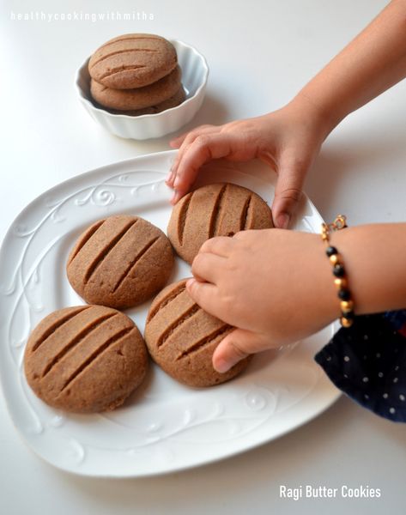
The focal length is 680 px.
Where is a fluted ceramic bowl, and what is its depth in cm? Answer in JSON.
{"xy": [159, 119], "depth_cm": 42.2}
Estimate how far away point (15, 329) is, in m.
0.366
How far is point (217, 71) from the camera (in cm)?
48.6
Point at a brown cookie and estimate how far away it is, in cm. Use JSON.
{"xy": [85, 359], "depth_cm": 34.9}
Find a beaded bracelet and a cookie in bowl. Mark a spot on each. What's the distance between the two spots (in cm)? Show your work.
Beaded bracelet: pixel (339, 270), depth ≈ 31.1 cm
Cookie in bowl: pixel (132, 61), depth ≈ 41.5 cm
Difference in the image plane ≈ 16.3 cm
Depth difference = 41.5 − 31.1 = 10.4 cm
Distance = √(difference in the image plane² + depth difference²) = √(16.3² + 10.4²) = 19.3 cm
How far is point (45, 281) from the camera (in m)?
0.383
